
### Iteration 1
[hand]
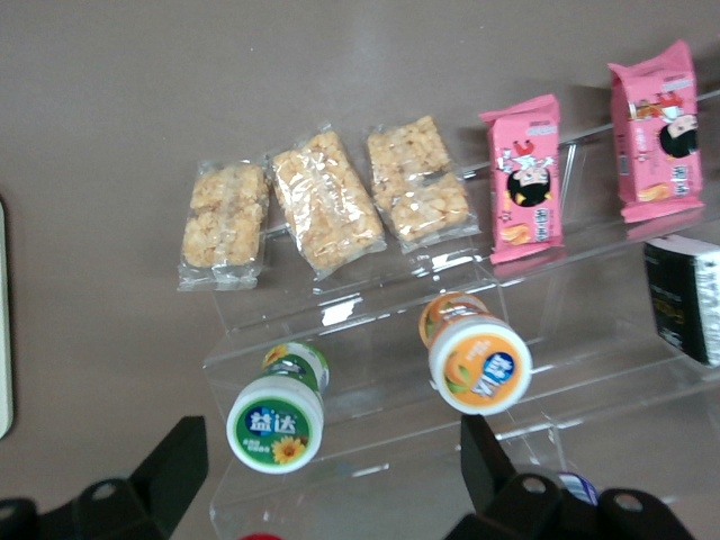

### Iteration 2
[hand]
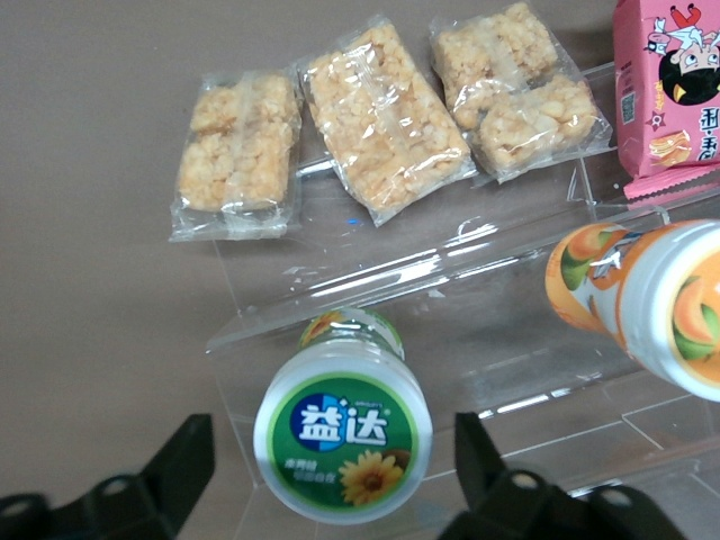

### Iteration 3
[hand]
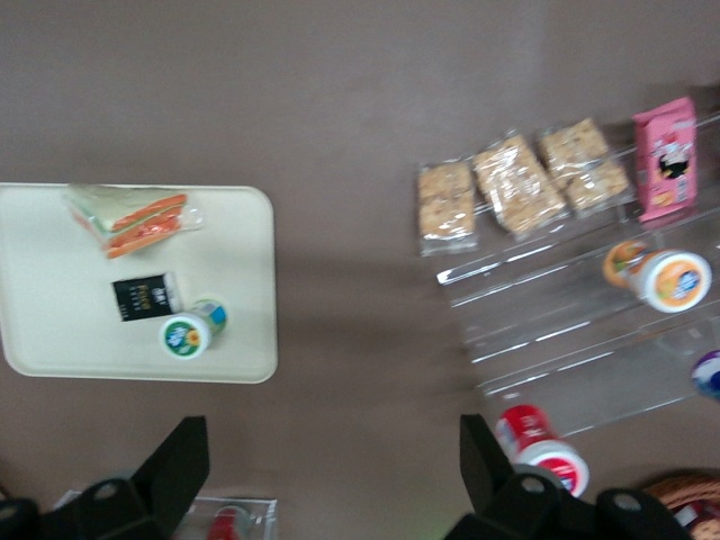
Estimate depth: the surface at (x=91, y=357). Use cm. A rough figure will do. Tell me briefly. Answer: About 60 centimetres.
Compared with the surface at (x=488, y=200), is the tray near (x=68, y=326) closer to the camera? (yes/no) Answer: No
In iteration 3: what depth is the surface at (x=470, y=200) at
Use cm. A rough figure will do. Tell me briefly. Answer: 50 centimetres.
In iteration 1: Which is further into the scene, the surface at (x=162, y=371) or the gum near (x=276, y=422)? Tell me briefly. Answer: The surface at (x=162, y=371), it's more distant.
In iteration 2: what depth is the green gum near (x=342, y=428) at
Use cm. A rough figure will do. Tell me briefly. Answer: About 13 centimetres.
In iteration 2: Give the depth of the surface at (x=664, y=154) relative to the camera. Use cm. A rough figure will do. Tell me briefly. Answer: Its depth is about 23 centimetres.
